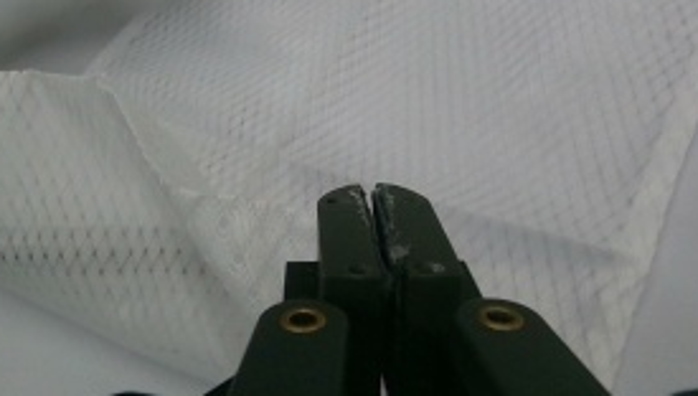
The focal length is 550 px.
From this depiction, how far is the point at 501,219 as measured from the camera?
0.197 meters

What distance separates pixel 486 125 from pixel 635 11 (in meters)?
0.082

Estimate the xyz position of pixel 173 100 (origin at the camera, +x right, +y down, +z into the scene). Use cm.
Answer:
(-8.8, -4.9, 27.6)

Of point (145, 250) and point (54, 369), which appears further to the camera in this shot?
point (54, 369)

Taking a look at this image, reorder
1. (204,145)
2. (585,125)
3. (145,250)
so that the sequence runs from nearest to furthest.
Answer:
(145,250) < (585,125) < (204,145)

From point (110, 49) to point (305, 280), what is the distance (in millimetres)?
277

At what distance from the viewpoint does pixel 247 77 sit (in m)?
0.273

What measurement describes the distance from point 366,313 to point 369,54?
0.653 ft

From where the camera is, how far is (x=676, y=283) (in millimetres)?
174

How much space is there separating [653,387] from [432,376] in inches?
4.49

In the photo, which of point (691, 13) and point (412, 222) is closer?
point (412, 222)

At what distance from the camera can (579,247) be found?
0.608 ft

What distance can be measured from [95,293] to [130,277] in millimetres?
16

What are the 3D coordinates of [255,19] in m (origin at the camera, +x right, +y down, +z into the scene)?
(-0.050, -0.096, 0.297)

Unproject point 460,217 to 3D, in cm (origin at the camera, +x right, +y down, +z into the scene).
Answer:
(4.0, 0.7, 20.2)

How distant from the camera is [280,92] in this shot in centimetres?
26.1

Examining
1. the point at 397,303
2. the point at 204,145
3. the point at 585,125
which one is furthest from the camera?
the point at 204,145

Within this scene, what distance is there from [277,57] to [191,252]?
0.141m

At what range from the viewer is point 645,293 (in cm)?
17.4

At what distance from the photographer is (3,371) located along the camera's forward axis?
0.707 feet

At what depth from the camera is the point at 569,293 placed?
17.8 centimetres

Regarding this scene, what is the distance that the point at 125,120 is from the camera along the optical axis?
0.182 m

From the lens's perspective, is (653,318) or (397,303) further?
(653,318)
